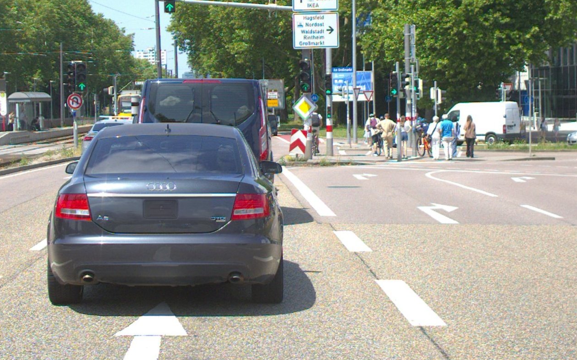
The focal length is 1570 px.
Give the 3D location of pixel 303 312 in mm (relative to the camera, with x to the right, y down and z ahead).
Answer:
(116, 1001, 11925)

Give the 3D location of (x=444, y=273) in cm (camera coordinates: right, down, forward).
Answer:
(150, 89, 1510)

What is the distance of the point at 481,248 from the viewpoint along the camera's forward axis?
58.6 ft

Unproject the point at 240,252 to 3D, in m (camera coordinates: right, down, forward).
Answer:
(-0.35, 0.52, 11.44)

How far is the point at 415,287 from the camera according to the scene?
542 inches

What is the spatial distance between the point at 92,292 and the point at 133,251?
0.77 m

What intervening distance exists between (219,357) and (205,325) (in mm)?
1417

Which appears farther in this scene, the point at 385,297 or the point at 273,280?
the point at 385,297

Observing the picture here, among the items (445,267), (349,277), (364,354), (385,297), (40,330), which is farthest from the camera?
(445,267)

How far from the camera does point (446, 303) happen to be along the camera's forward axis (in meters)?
12.7

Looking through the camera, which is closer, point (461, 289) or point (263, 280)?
point (263, 280)

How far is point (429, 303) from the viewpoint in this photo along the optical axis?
12.7m

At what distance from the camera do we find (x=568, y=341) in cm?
1067

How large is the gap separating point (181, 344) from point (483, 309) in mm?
2967

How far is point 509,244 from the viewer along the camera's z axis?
18562 millimetres

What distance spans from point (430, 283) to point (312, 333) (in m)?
3.15

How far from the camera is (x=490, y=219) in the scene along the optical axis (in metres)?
22.9

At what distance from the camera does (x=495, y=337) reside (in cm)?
1084

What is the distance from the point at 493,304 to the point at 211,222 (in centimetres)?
263

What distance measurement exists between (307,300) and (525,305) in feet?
5.73

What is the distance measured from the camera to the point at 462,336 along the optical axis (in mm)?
10865

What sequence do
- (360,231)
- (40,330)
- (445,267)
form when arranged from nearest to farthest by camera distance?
(40,330) → (445,267) → (360,231)

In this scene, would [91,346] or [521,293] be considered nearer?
[91,346]
